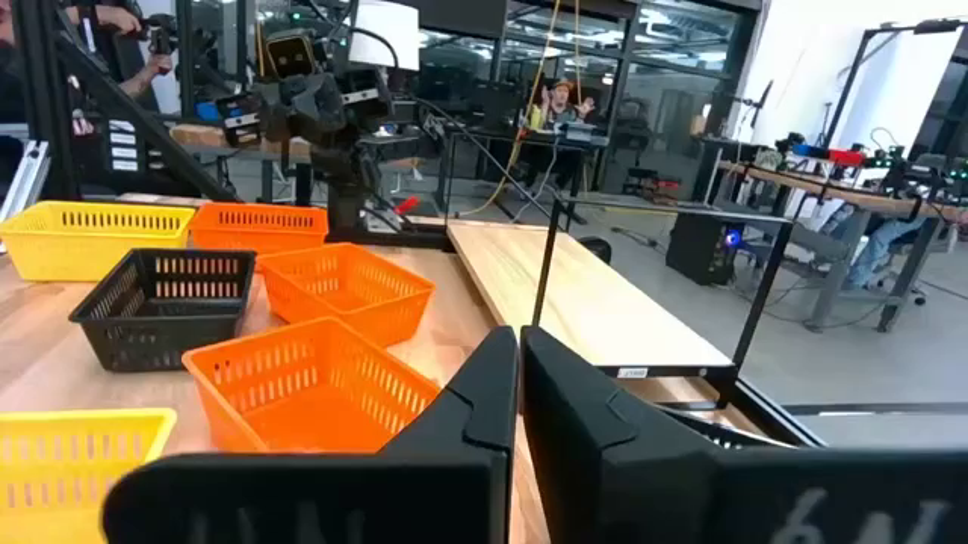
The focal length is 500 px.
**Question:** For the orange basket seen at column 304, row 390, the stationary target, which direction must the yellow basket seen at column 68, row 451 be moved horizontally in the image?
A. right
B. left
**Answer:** A.

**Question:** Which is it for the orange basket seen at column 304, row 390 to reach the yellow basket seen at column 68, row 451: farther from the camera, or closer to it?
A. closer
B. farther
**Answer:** A.

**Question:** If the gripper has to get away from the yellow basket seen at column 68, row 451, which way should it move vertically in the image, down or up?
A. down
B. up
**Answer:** B.

